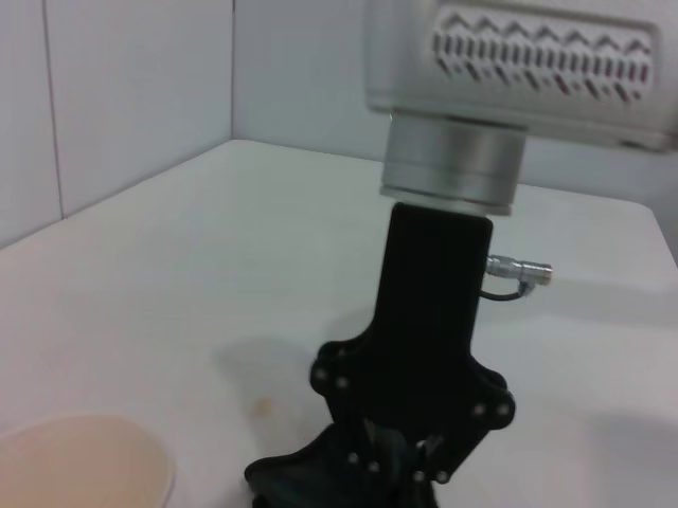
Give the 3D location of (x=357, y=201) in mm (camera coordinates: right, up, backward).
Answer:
(30, 66, -769)

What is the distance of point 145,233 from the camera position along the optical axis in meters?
0.62

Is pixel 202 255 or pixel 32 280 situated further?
pixel 202 255

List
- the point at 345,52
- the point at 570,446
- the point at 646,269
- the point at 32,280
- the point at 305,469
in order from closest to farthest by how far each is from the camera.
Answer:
the point at 305,469 < the point at 570,446 < the point at 32,280 < the point at 646,269 < the point at 345,52

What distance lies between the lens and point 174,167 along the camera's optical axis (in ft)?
2.66

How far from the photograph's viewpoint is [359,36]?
86.9 cm

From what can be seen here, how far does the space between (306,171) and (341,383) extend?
59.4cm

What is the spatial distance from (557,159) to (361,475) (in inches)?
26.82

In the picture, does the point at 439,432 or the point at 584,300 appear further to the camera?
the point at 584,300

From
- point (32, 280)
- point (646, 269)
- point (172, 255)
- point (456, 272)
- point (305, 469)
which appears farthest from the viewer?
point (646, 269)

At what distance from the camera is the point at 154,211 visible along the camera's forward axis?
67.7 cm

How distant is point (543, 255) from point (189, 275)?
14.37 inches

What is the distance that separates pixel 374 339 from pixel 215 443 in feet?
0.48

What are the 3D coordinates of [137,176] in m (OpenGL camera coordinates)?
(-0.223, 0.093, -0.744)

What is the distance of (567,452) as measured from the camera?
395 millimetres

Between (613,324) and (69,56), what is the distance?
541 millimetres

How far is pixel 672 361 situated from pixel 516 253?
0.657 feet

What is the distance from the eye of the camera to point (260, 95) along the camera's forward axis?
931 mm

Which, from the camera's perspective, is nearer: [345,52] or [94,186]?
[94,186]

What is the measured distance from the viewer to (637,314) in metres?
0.57

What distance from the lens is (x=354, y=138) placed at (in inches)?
36.42

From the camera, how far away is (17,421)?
14.61 inches

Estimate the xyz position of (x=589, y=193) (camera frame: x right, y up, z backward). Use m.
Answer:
(0.348, 0.087, -0.881)
